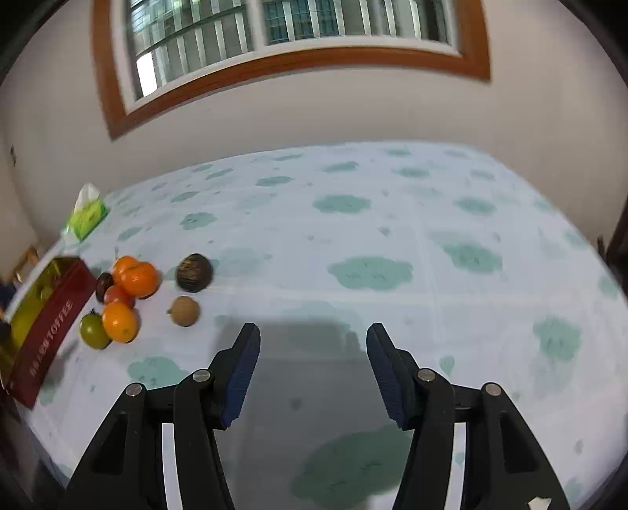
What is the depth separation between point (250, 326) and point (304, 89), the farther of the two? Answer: 48.2 cm.
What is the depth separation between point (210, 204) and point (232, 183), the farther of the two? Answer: 5.7 cm.
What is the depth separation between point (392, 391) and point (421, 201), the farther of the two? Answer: 20.4 cm.
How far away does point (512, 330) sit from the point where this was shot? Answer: 13.3 cm.
